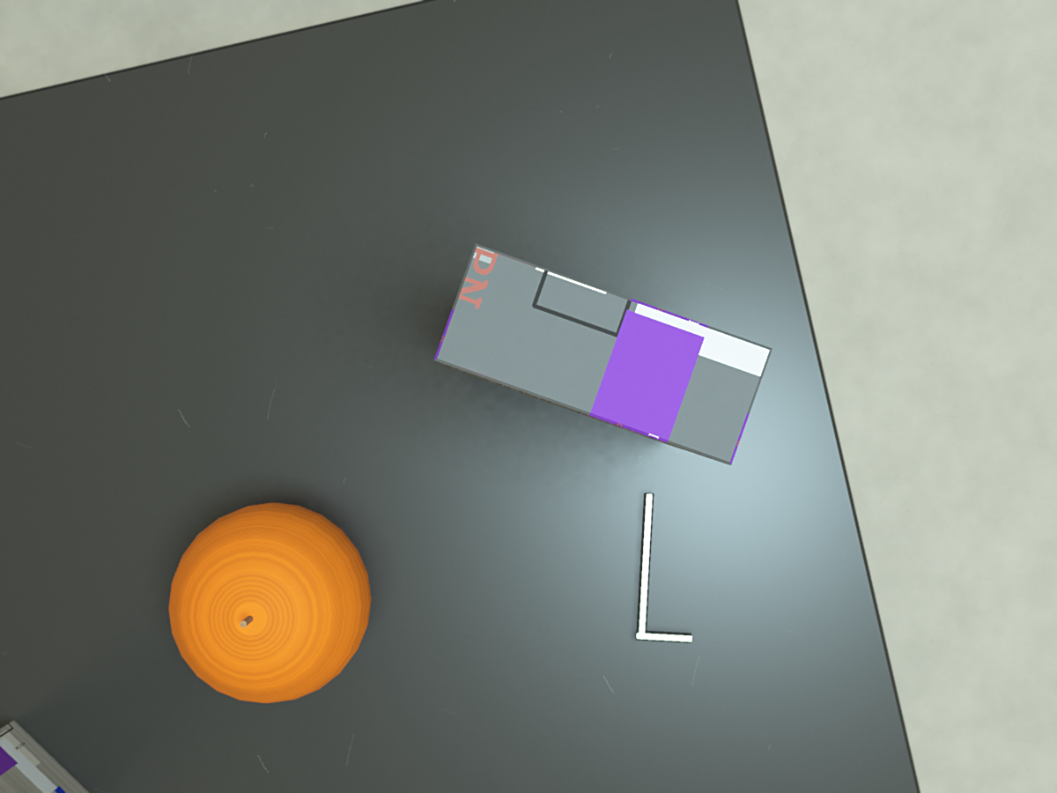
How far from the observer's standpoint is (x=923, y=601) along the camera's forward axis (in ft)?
3.98

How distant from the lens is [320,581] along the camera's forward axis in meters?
0.44

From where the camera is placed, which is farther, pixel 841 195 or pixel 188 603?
pixel 841 195

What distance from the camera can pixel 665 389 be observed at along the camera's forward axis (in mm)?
337

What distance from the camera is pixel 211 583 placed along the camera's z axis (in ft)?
1.43

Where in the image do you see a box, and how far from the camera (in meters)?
(602, 354), 0.337 meters

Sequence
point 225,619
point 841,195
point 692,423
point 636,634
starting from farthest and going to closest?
point 841,195, point 636,634, point 225,619, point 692,423

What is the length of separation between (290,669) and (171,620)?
5.3 cm

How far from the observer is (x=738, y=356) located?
33.7cm

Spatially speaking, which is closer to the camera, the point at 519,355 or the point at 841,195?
the point at 519,355

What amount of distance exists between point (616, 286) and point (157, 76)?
219mm

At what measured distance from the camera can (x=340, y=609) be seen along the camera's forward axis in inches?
17.45

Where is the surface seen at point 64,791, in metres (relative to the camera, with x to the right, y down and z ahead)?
(-0.195, 0.166, 0.489)

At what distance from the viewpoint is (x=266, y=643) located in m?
0.43

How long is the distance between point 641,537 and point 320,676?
0.487 feet

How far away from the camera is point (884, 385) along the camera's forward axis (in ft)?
3.98

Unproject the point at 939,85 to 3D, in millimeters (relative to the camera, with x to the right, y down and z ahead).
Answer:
(429, -325, 1214)

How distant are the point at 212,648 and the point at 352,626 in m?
0.05
